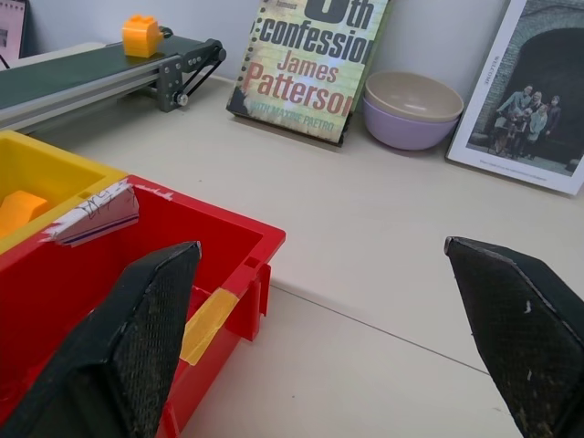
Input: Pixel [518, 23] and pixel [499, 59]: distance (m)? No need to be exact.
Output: 0.04
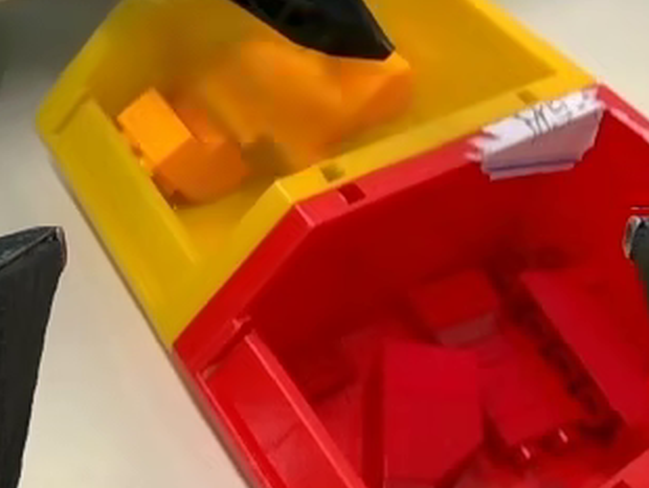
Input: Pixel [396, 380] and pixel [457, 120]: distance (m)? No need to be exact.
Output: 0.09
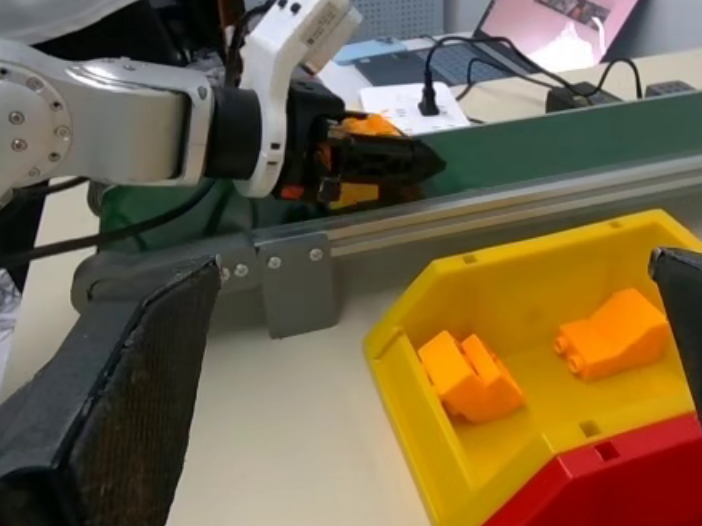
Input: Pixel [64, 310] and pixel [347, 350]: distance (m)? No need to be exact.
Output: 0.19
